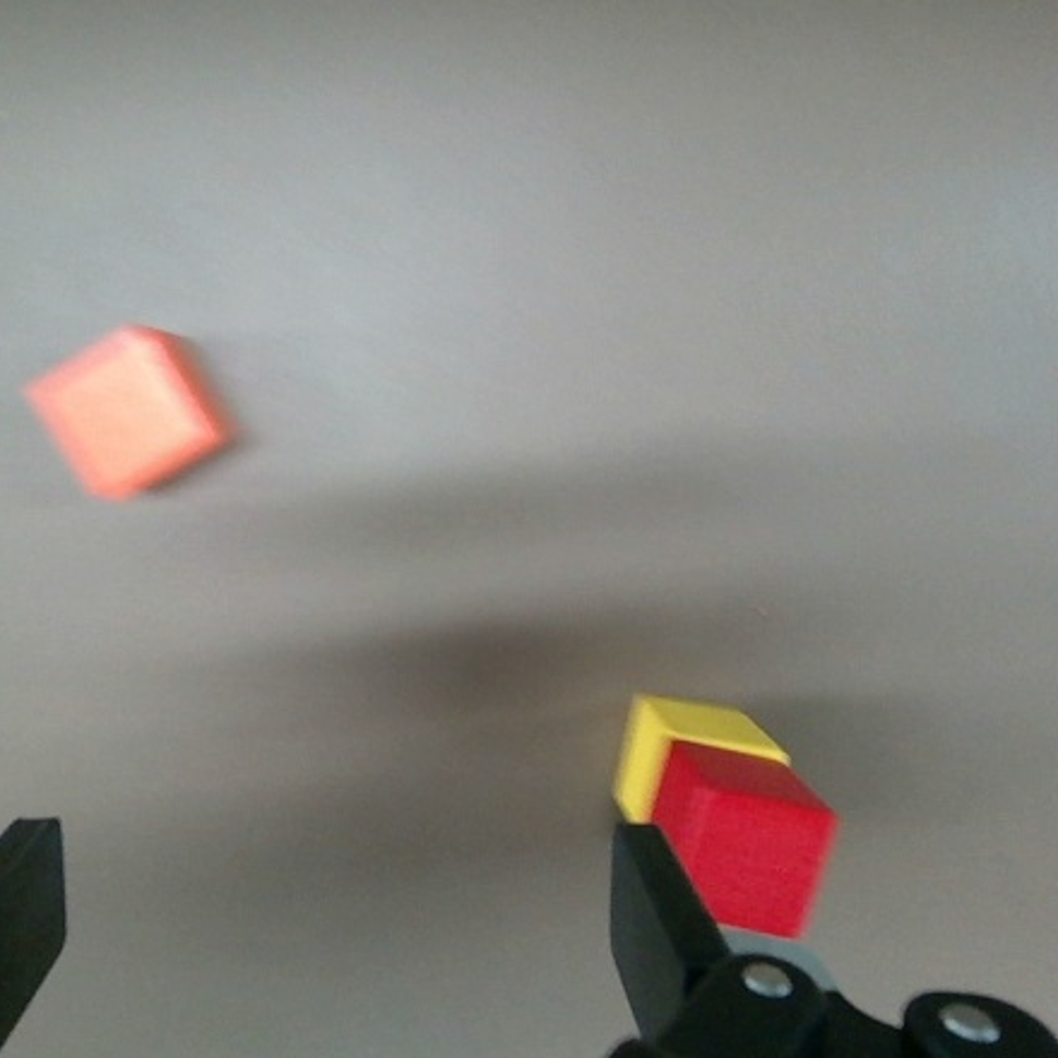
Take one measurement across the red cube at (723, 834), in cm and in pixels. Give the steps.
Real span ~ 6.2 cm
Opposite edges: (651, 814), (825, 864)
Span in the image = sqrt((825 - 651)**2 + (864 - 814)**2) = 181 px
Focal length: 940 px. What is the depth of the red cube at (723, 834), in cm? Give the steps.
Depth = focal length * real span / span in the image = 940 * 6.2 / 181 = 32.2 cm
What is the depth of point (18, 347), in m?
0.385
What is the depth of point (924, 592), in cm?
41.0
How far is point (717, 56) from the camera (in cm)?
37.4
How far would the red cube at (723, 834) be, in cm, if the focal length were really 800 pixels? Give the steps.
Depth = focal length * real span / span in the image = 800 * 6.2 / 181 = 27.4 cm
